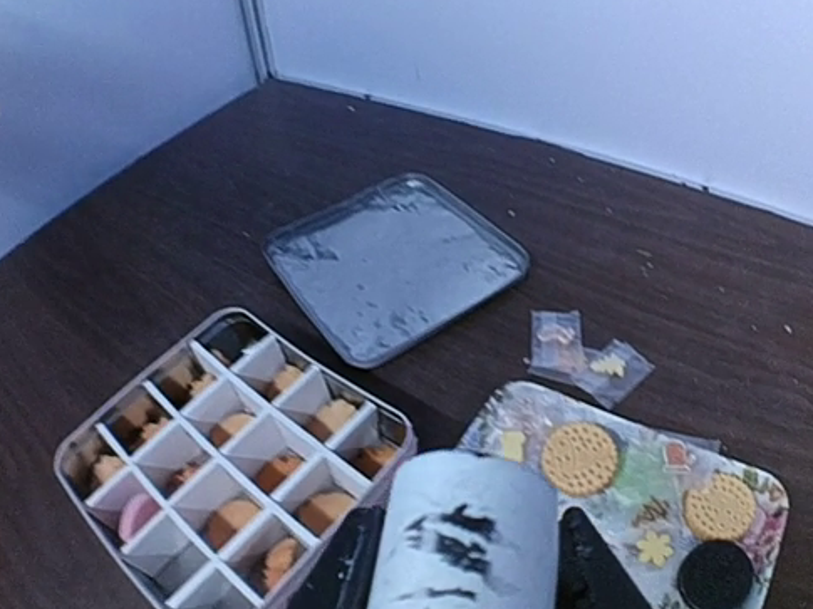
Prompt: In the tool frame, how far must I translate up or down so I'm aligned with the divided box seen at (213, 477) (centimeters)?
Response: For the arm to point straight at the divided box seen at (213, 477), its up/down shift in the gripper's frame is 16.7 centimeters down.

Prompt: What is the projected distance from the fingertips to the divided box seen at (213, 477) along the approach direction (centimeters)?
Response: Projected onto the approach axis, the distance from the fingertips to the divided box seen at (213, 477) comes to 14.8 centimeters.

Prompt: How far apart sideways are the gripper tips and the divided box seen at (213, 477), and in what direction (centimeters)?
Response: The side-to-side move that centers the gripper on the divided box seen at (213, 477) is 14.9 centimeters left.

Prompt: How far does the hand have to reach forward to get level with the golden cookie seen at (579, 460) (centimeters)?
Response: Looking down the gripper's axis, the fingertips are behind the golden cookie seen at (579, 460) by 18.0 centimeters.

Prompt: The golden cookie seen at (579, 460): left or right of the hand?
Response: With the gripper as reference, the golden cookie seen at (579, 460) sits to the right.

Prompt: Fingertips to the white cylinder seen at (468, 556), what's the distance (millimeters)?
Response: The distance separating the white cylinder seen at (468, 556) from the fingertips is 36 millimeters.

